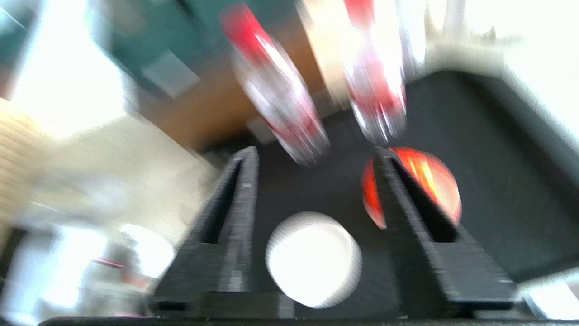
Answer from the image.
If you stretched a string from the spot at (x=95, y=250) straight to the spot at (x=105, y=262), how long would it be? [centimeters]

3.9 centimeters

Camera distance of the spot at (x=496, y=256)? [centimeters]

31.9 centimeters

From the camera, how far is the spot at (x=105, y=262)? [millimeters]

454 millimeters

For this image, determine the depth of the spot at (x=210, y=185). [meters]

0.515 meters

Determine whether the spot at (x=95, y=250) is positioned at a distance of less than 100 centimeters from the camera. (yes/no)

yes

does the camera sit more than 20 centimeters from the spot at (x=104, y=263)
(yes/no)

yes

